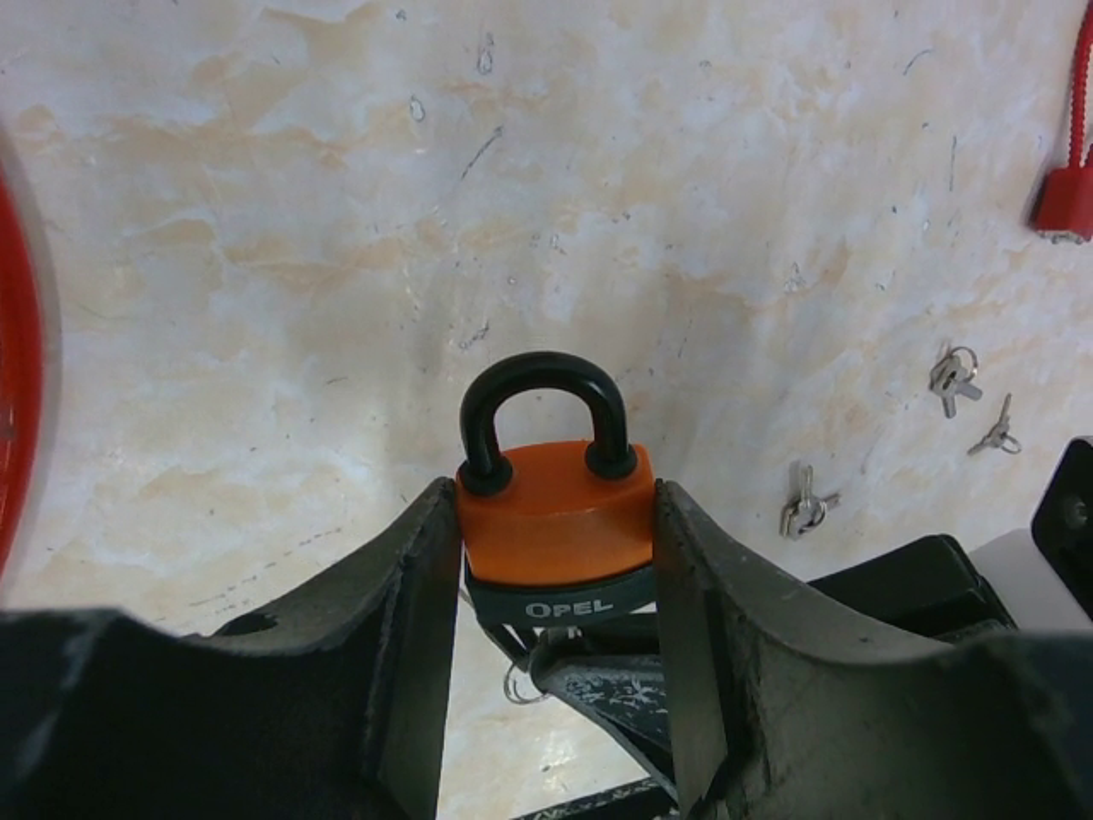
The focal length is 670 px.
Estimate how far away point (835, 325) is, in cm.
29.8
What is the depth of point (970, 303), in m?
0.343
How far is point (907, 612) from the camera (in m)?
0.185
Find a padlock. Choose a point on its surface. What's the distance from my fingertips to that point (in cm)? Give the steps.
Where the fingertips would meet: at (559, 497), depth ≈ 14.9 cm
Padlock: at (555, 513), depth ≈ 13.9 cm
Forward = object depth − fingertip depth = 13.9 − 14.9 = -1.0 cm
Right of the fingertips ≈ -0.1 cm
Down from the fingertips ≈ 0.2 cm
Total distance = √(forward² + right² + down²) = √((-1.0)² + (-0.1)² + 0.2²) = 1.0 cm
